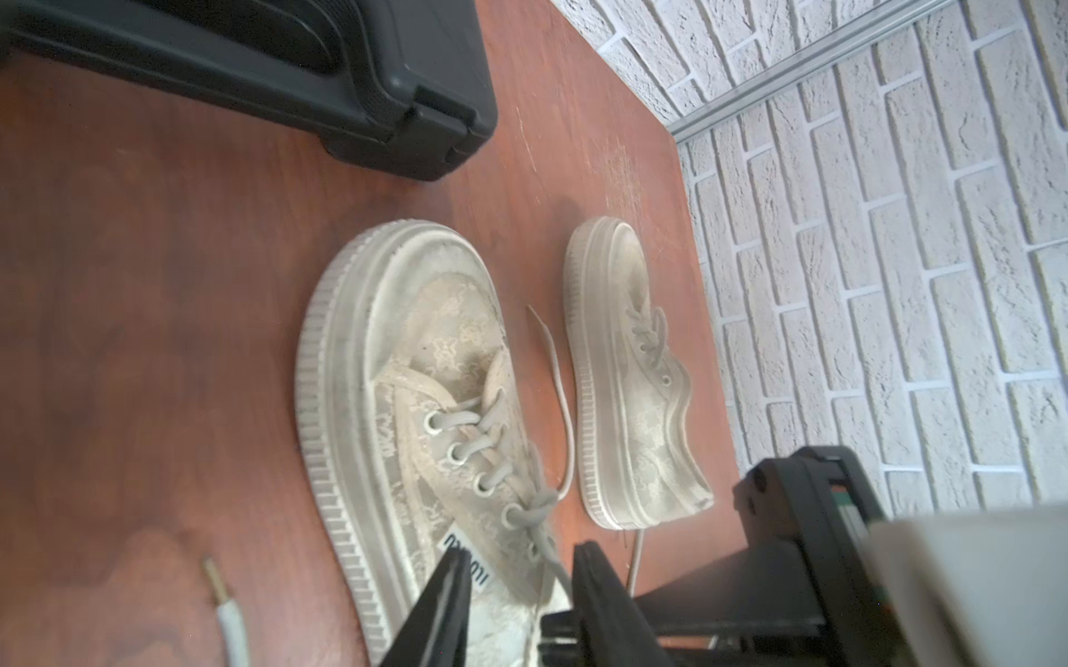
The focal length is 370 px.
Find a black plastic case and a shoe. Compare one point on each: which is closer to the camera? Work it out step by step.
Black plastic case: pixel (369, 73), depth ≈ 14.9 cm
Shoe: pixel (643, 484), depth ≈ 26.9 cm
Comparison: 14.9 < 26.9
Answer: black plastic case
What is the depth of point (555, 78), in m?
0.384
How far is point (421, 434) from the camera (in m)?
0.148
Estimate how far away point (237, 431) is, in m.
0.143
